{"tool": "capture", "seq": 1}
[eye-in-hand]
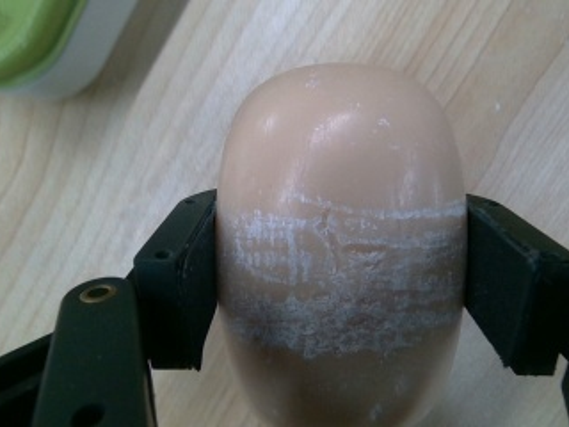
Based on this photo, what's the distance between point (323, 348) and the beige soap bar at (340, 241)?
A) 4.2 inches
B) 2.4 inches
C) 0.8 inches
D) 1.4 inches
C
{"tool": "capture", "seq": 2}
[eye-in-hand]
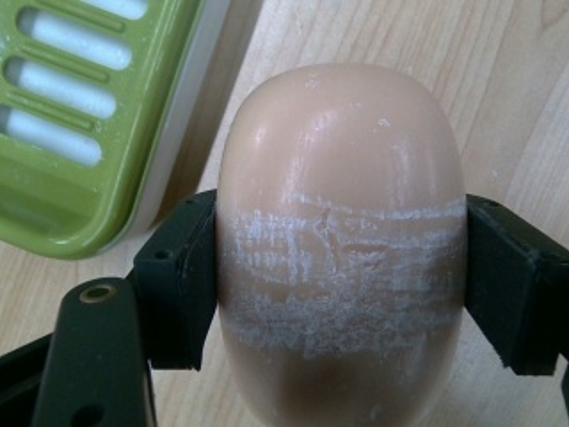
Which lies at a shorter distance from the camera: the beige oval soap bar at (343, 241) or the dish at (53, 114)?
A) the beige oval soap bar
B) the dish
A
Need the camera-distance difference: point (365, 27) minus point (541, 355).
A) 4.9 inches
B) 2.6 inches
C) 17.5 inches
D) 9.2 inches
B
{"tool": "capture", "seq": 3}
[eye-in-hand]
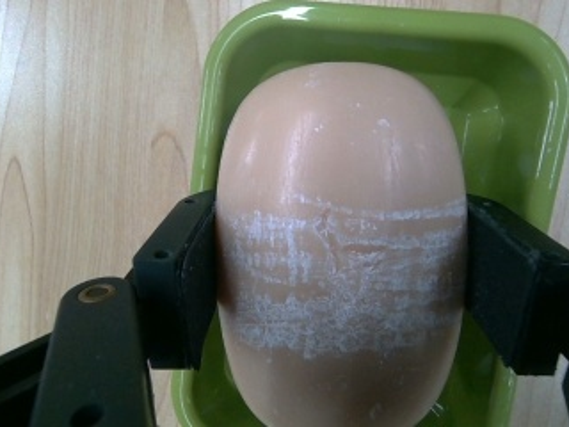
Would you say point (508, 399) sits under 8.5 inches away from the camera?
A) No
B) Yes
B
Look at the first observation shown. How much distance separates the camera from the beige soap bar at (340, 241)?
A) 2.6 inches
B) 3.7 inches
A
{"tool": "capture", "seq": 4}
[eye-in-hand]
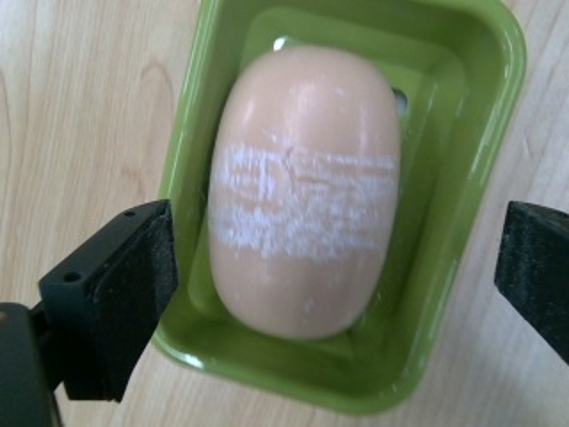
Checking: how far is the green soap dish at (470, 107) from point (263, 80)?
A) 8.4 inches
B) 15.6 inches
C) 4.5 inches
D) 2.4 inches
D
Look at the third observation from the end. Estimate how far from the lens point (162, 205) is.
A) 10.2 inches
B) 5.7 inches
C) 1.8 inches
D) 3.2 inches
B
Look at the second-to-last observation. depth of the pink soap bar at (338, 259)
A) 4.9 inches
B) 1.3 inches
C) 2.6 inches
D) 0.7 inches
C
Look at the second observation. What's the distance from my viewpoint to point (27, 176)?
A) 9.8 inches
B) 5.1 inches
B
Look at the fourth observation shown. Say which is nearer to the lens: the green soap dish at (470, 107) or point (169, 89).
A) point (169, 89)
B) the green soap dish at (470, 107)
B
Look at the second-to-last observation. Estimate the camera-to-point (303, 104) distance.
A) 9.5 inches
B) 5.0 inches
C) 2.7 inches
C
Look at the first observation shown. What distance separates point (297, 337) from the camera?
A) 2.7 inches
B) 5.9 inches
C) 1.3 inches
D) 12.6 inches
A
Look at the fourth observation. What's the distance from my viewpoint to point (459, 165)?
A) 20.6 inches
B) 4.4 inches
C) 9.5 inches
B
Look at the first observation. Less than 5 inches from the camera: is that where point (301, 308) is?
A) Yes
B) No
A
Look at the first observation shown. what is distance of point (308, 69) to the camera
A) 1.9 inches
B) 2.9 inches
B
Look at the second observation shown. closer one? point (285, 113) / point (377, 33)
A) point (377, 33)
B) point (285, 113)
B
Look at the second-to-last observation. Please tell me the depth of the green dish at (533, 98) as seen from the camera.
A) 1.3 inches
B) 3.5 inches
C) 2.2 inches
B
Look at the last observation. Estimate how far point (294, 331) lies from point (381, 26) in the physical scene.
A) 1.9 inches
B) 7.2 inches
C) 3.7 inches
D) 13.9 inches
C
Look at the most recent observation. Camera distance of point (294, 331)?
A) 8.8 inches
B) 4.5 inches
B
